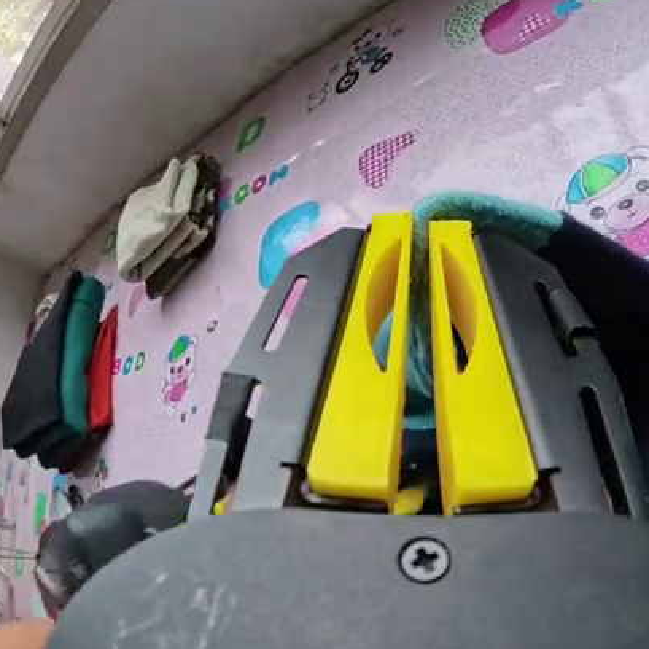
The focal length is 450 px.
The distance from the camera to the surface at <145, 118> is 122 cm.
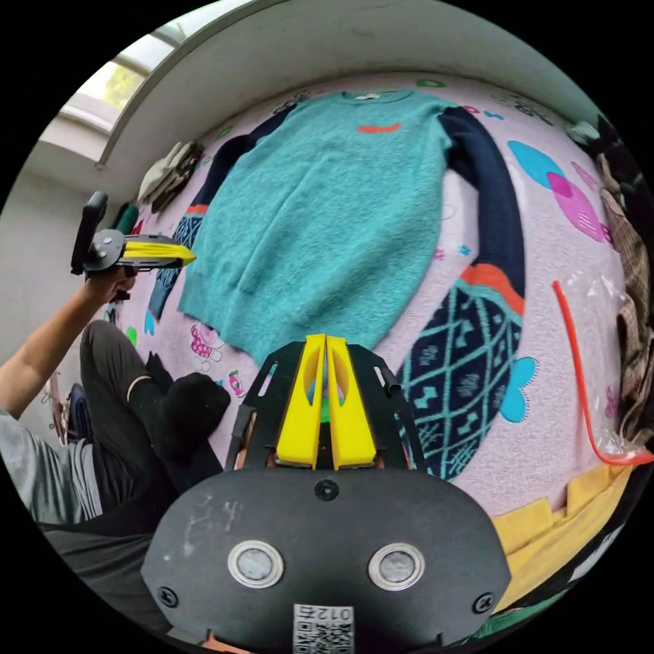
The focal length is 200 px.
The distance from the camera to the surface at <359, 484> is 4 cm.
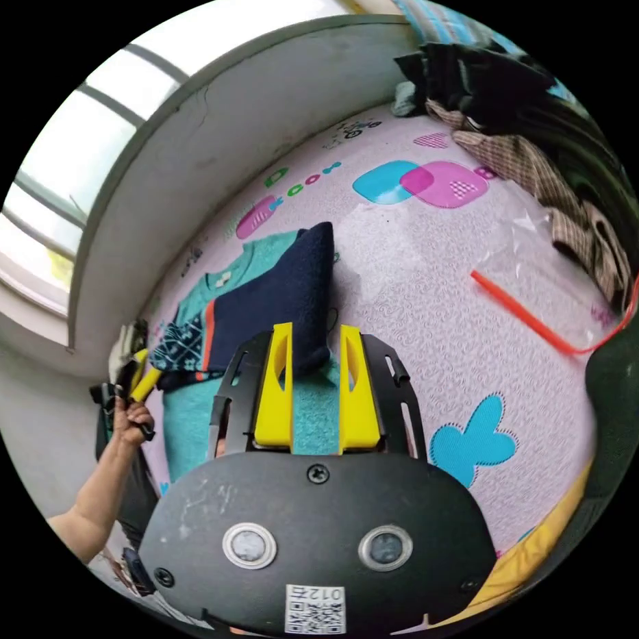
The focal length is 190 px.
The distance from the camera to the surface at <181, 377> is 38 cm.
